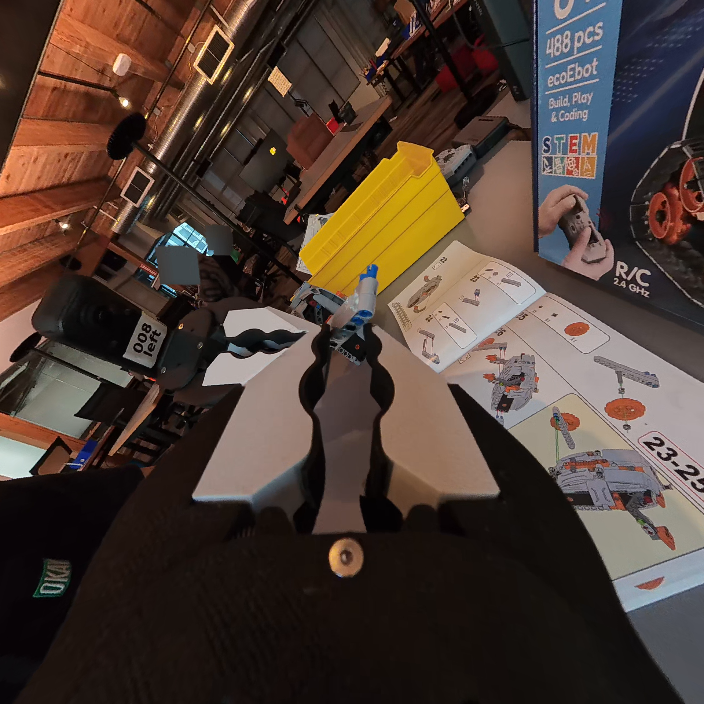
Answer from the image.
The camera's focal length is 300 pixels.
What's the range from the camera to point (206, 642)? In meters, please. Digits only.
0.04
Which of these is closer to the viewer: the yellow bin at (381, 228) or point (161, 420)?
yellow bin at (381, 228)
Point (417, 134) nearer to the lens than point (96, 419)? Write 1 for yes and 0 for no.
0
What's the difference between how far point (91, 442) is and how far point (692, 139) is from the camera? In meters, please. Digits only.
3.29
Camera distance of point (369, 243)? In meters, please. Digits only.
0.42
